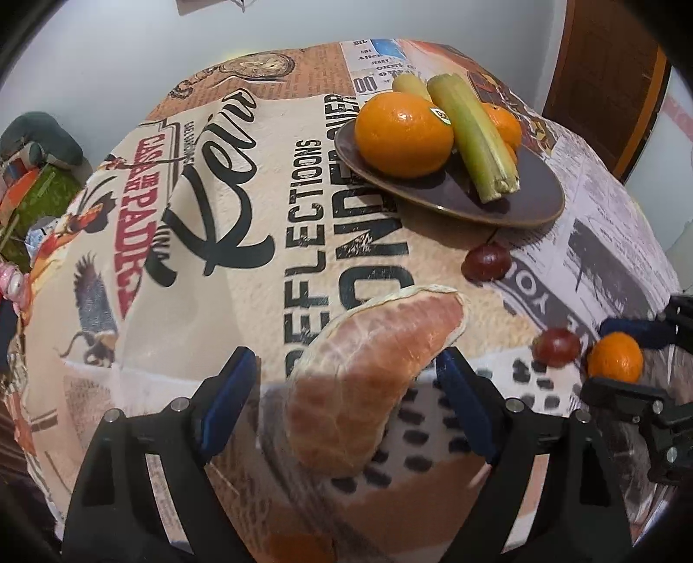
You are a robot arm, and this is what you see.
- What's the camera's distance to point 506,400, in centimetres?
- 7.1cm.
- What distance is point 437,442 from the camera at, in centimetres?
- 9.2cm.
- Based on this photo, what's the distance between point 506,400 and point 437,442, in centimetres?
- 3.8cm.
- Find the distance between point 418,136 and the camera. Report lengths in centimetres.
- 13.6cm.
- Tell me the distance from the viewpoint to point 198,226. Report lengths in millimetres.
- 158mm.
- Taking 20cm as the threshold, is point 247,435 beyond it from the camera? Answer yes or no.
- No.
